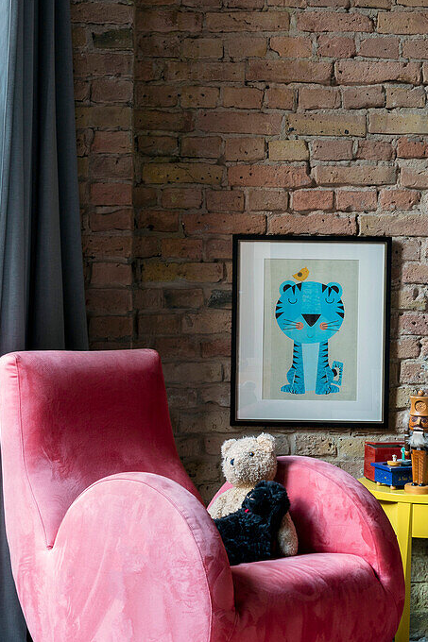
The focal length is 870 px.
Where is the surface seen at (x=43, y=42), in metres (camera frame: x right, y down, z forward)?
(-0.50, -0.82, 2.59)

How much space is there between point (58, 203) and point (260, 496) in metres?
1.04

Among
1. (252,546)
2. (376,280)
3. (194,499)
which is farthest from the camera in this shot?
(376,280)

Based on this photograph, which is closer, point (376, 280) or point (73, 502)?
point (73, 502)

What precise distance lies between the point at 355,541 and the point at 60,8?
1.79 meters

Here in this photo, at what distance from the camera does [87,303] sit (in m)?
2.80

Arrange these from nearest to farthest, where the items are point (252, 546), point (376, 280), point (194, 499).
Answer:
point (194, 499), point (252, 546), point (376, 280)

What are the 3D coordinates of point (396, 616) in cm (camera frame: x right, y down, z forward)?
(44, 72, 211)

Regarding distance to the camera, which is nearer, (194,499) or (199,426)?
(194,499)

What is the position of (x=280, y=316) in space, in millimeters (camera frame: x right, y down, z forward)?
(220, -14, 2883)

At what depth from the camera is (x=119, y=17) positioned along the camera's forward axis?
9.12 ft

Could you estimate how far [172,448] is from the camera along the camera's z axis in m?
2.44

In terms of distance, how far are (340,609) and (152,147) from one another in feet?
5.38

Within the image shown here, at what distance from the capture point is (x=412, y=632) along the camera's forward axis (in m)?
2.87

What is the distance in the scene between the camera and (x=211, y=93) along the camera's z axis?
9.55 ft

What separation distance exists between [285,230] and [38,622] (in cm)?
146

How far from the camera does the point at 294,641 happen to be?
1862 millimetres

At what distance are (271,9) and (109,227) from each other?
0.91 meters

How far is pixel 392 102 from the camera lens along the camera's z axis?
9.50 feet

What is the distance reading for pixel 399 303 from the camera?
290cm

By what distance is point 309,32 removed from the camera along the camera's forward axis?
2894 mm

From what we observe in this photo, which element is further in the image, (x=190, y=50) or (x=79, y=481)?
(x=190, y=50)

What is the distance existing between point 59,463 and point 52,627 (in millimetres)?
384
